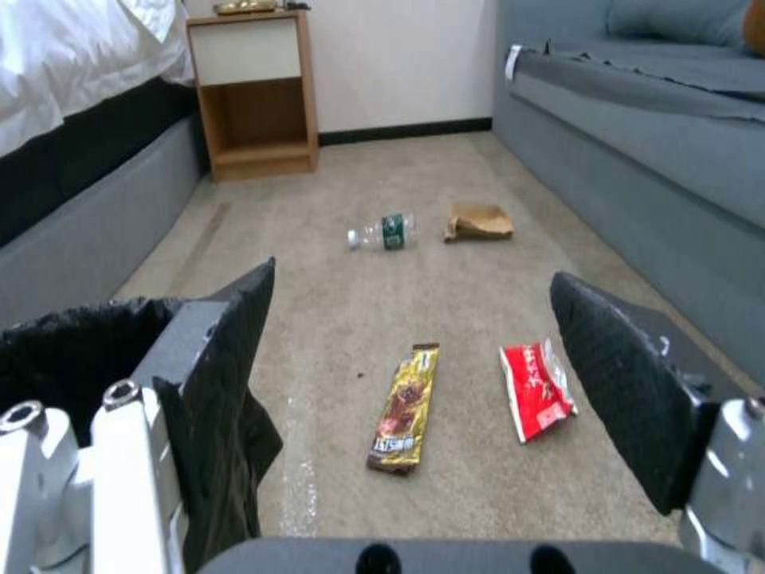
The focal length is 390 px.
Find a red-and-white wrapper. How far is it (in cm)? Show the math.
Position in the image: (535, 375)
Opposite edges: (522, 345), (548, 427)
Apparent span = √((548 - 522)² + (427 - 345)²) = 86 px
Physical span ≈ 14.2 cm
Distance = focal length · physical span / apparent span = 390 · 14.2 / 86 = 64.4 cm
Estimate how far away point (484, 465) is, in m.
0.552
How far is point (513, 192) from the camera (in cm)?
128.8
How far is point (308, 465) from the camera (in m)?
0.573
